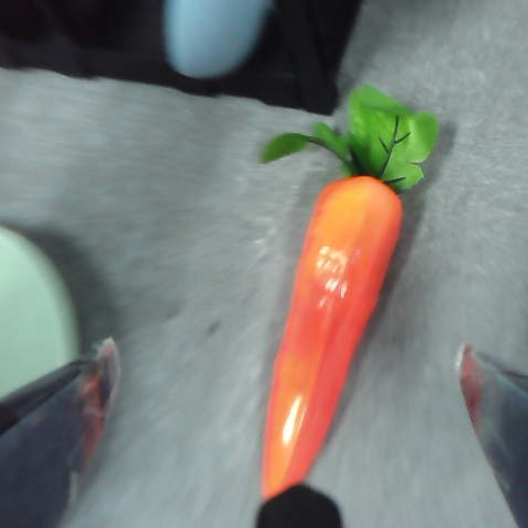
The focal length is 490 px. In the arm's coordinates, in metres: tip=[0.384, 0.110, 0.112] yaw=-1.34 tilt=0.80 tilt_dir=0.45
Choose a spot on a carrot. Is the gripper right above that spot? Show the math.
Carrot: pixel (352, 235)
Where the gripper would land: (329, 399)
Gap right in the picture ≈ 0.014 m
Gap up in the picture ≈ 0.063 m
Picture right, in the arm's axes = (cos(yaw), sin(yaw)) = (cos(-1.34), sin(-1.34)) = (0.229, -0.973)
Picture up, in the arm's axes = (-sin(yaw), cos(yaw)) = (0.973, 0.229)
Move = gap right × picture right + gap up × picture up = 0.014 × (0.229, -0.973) + 0.063 × (0.973, 0.229) = (0.065, 0.001) m
Goal = tip + move = (0.384, 0.110) + (0.065, 0.001) = (0.449, 0.111) m
Distance to move = √(0.065² + 0.001²) = 0.065 m
Lined up (within 0.02 m)? 0.065 ≥ 0.02, so no
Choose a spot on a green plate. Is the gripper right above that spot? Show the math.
Green plate: pixel (2, 316)
Where the gripper would land: (329, 399)
Gap right in the picture ≈ -0.183 m
Gap up in the picture ≈ 0.050 m
Picture right, in the arm's axes = (cos(yaw), sin(yaw)) = (cos(-1.34), sin(-1.34)) = (0.229, -0.973)
Picture up, in the arm's axes = (-sin(yaw), cos(yaw)) = (0.973, 0.229)
Move = gap right × picture right + gap up × picture up = -0.183 × (0.229, -0.973) + 0.050 × (0.973, 0.229) = (0.007, 0.190) m
Goal = tip + move = (0.384, 0.110) + (0.007, 0.190) = (0.391, 0.300) m
Distance to move = √(0.007² + 0.190²) = 0.190 m
Lined up (within 0.02 m)? 0.190 ≥ 0.02, so no
